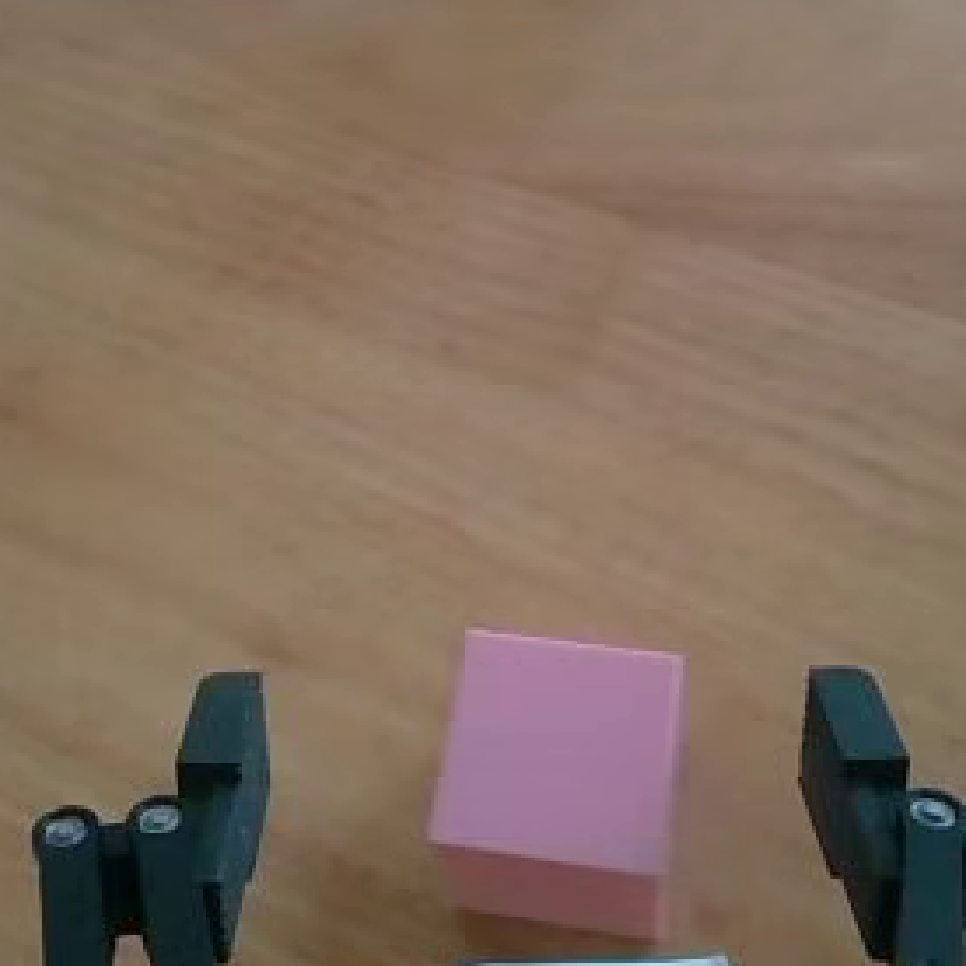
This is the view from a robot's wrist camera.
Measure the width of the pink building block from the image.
About 0.030 m
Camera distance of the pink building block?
About 0.179 m
